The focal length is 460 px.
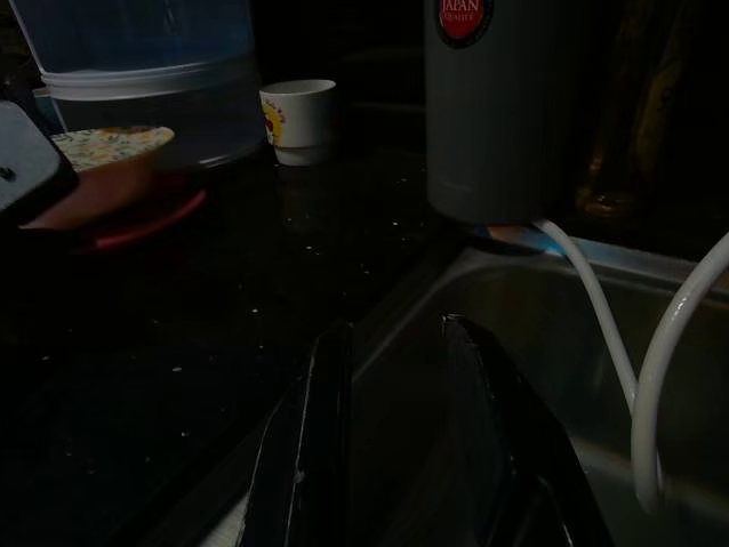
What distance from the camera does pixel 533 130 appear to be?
331 millimetres

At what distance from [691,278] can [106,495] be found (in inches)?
11.39

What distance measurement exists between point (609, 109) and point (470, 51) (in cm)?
11.6

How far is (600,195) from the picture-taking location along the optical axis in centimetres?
37.1

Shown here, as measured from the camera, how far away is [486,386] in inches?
3.18

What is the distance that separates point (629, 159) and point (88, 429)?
40.3cm

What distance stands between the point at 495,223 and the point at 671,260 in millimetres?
139

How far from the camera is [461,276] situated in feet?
1.275

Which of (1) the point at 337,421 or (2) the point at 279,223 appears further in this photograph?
(2) the point at 279,223

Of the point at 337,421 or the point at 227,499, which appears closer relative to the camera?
the point at 337,421

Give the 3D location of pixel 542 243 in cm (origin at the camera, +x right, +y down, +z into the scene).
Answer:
(15.2, -2.6, 39.3)

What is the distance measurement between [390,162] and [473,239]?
188mm

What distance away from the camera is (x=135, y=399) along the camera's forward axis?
23.8 cm

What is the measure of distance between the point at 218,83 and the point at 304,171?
132 millimetres

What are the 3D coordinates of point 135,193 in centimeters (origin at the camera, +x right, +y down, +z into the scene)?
(-20.0, -7.0, 39.8)

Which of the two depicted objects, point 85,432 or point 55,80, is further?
point 55,80

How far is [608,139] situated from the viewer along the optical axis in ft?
1.135

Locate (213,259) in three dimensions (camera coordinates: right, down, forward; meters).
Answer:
(-0.122, -0.012, 0.370)

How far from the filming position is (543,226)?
1.243ft

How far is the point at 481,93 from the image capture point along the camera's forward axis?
1.039 feet

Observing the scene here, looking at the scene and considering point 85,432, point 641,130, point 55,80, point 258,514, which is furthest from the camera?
point 55,80

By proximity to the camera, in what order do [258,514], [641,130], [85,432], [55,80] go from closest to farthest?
[258,514], [85,432], [641,130], [55,80]

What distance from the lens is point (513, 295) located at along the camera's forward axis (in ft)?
1.263
